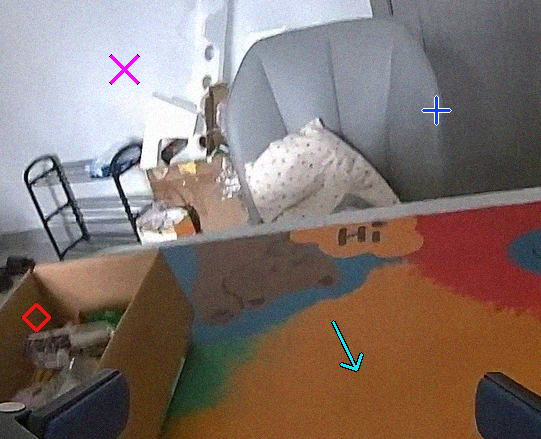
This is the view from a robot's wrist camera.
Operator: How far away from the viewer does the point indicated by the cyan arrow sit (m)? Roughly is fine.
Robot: 0.44
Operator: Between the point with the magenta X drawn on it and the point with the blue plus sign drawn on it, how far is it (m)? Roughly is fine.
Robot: 1.63
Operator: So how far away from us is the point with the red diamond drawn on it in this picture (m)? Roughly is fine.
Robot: 0.52
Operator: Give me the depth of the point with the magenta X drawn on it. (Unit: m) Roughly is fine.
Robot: 2.30
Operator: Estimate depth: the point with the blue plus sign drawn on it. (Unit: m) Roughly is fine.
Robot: 1.07
